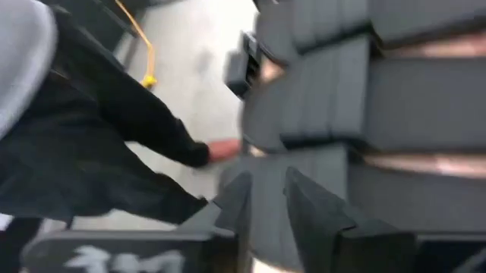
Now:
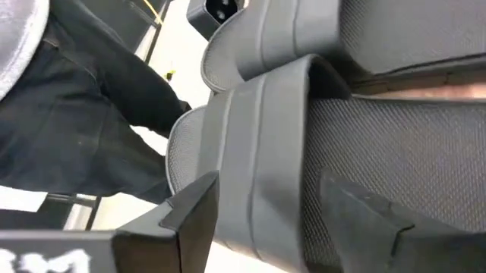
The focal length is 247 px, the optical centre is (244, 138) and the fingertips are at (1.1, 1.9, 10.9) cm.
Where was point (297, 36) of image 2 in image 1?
[332, 128]
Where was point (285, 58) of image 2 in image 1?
[321, 139]
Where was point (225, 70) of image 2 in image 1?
[262, 132]
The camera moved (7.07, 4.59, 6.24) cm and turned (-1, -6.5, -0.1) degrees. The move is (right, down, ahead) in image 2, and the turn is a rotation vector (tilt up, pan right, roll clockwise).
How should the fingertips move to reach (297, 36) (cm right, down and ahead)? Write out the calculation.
Match in image 1: (332, 128)
Lens distortion: small
With the camera's turn undone = (332, 128) rotated by (1, 6.5, 0.1) degrees = (365, 123)
Disparity in y = 123 - 36 = 87 px
Pixels from centre = 123 - 138 = -15 px
Depth = (focal length · move down - pixels from centre · move ahead) / disparity = (247 · 4.59 - (-15) · 6.24) / 87 = (1133.73 - (-93.6)) / 87 = 1227.33 / 87 = 14.1 cm
Right of the camera = (x - centre x) · depth / focal length = (297 - 244) · 14.1 / 247 = 3.0 cm
Down from the camera = (y - centre y) · depth / focal length = (36 - 138) · 14.1 / 247 = -5.8 cm
Offset = (right, down, depth) - fingertips = (3.0, -5.8, 14.1) - (1.1, 1.9, 10.9) = (1.9, -7.7, 3.2) cm
Would the fingertips close on that exact spot? no
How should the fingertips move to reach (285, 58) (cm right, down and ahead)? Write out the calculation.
Match in image 1: (321, 139)
Lens distortion: small
With the camera's turn undone = (321, 139) rotated by (1, 6.5, 0.1) degrees = (353, 135)
Disparity in y = 135 - 58 = 77 px
Pixels from centre = 135 - 138 = -3 px
Depth = (focal length · move down - pixels from centre · move ahead) / disparity = (247 · 4.59 - (-3) · 6.24) / 77 = (1133.73 - (-18.72)) / 77 = 1152.45 / 77 = 15.0 cm
Right of the camera = (x - centre x) · depth / focal length = (285 - 244) · 15.0 / 247 = 2.5 cm
Down from the camera = (y - centre y) · depth / focal length = (58 - 138) · 15.0 / 247 = -4.9 cm
Offset = (right, down, depth) - fingertips = (2.5, -4.9, 15.0) - (1.1, 1.9, 10.9) = (1.4, -6.8, 4.1) cm
Would the fingertips close on that exact spot? no
